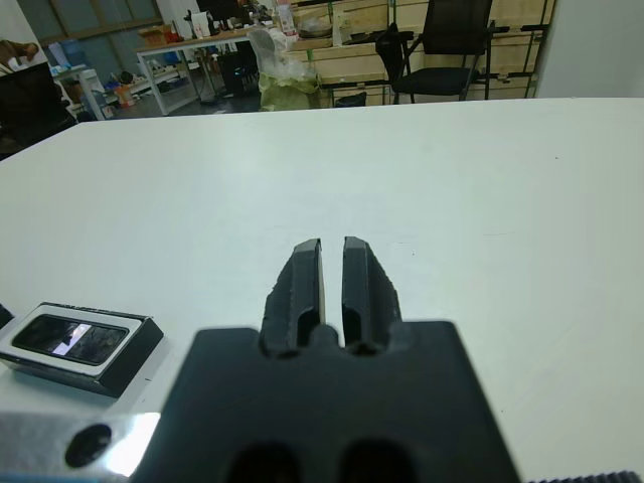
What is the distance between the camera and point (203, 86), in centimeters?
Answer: 401.3 cm or so.
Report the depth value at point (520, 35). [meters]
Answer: Around 1.974 m.
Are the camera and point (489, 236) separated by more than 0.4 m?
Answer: nope
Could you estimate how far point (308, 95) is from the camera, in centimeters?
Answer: Somewhere near 228.7 cm.
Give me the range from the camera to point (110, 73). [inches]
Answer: Around 149.8 in.
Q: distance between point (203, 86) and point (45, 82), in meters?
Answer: Estimated: 2.619 m.
